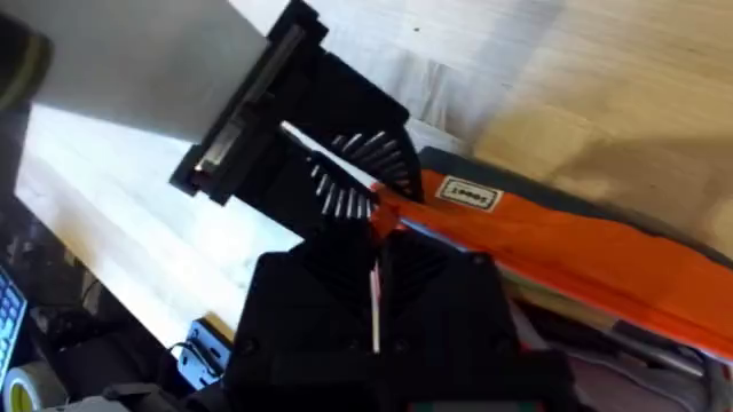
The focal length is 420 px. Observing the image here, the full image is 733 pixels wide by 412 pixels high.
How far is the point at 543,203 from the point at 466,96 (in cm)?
9.9

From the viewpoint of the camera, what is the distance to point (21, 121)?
640 mm

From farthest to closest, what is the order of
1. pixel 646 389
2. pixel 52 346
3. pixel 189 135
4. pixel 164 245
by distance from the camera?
pixel 52 346 > pixel 164 245 > pixel 646 389 > pixel 189 135

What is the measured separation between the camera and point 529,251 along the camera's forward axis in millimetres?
229

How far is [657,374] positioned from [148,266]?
511 millimetres

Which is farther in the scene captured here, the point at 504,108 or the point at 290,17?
the point at 504,108

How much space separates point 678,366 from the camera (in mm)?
234

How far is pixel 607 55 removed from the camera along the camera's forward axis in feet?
0.903

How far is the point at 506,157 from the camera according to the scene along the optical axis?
0.306 meters

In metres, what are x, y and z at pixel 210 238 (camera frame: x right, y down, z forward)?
(-0.175, 0.042, 0.456)

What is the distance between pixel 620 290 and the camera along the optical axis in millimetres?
214

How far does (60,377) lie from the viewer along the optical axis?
1.734 feet

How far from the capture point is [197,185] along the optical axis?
20.5cm

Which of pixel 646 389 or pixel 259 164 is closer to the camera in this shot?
pixel 259 164

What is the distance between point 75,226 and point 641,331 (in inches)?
26.07

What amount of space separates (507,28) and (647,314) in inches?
8.26

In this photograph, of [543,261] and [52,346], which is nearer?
[543,261]

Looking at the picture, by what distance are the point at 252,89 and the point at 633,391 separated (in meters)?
0.264

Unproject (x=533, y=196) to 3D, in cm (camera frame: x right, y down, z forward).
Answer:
(11.2, -0.3, 28.9)

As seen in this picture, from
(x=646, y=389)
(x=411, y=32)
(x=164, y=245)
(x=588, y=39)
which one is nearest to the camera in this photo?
(x=646, y=389)

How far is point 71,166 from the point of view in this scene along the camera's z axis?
1.904 feet

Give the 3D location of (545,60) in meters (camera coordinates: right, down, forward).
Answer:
(0.122, -0.098, 0.293)

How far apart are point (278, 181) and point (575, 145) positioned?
0.201 meters
